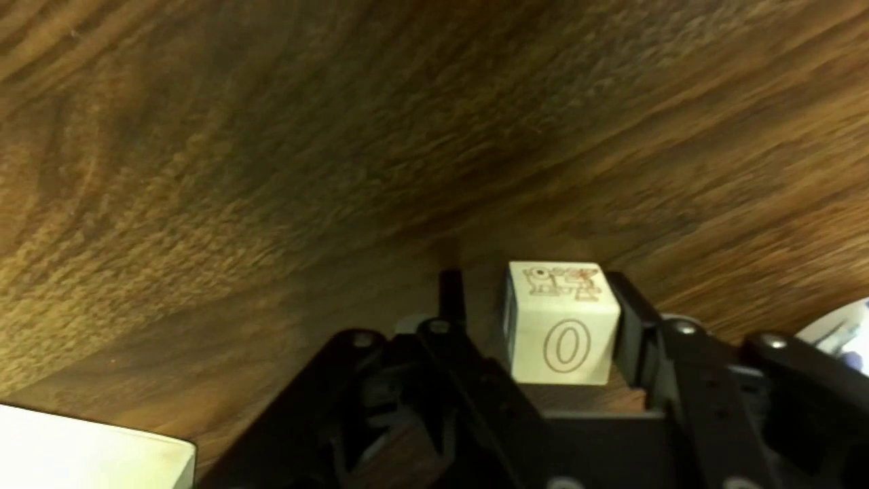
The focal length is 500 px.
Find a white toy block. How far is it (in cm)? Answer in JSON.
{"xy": [562, 310], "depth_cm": 14.5}
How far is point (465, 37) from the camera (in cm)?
14.1
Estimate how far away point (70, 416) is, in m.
0.199
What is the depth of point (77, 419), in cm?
19.9
